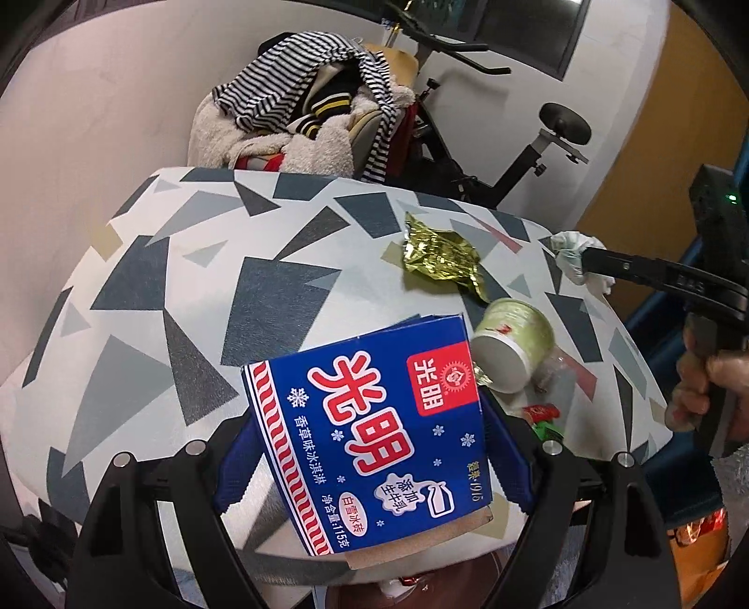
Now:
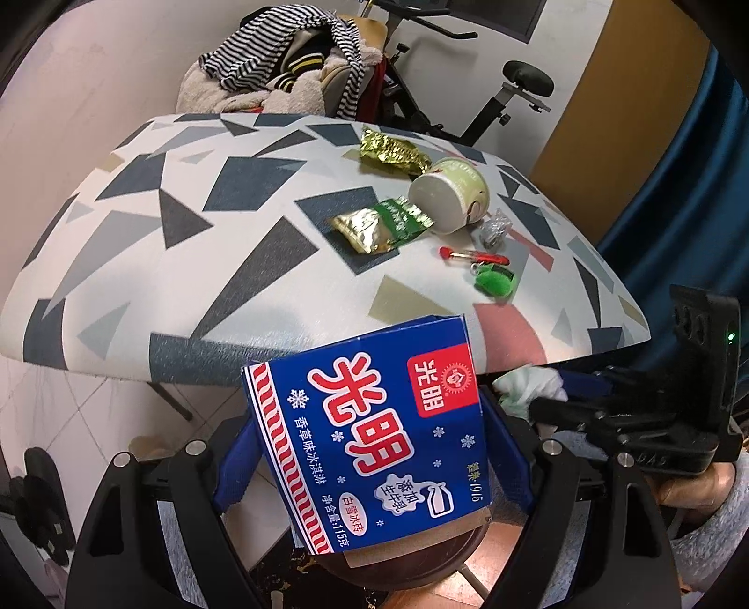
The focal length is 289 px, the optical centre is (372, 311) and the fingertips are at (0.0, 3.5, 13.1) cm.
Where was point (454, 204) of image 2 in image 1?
[518, 369]
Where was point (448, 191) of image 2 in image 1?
[514, 358]
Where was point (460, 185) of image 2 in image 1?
[528, 350]
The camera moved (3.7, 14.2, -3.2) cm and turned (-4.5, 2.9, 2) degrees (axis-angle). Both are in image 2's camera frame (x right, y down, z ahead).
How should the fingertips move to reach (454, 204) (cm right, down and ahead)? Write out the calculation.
Match in image 1: (518, 369)
Lens distortion: too large to triangulate
Depth: about 27.3 cm
Right of the camera: about 8.4 cm
Down from the camera: about -11.0 cm
From the fingertips = (right, down, depth) - fingertips = (8.4, -11.0, 27.3) - (0.0, 3.5, 13.1) = (8.4, -14.5, 14.2) cm
Is that point where the fingertips would close? no
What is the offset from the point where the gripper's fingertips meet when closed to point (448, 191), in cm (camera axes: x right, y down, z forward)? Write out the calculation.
Match in image 1: (514, 358)
Lens distortion: too large to triangulate
Depth: about 26.7 cm
Right of the camera: about 7.6 cm
Down from the camera: about -12.1 cm
From the fingertips = (right, down, depth) - fingertips = (7.6, -12.1, 26.7) - (0.0, 3.5, 13.1) = (7.6, -15.6, 13.6) cm
Is that point where the fingertips would close? no
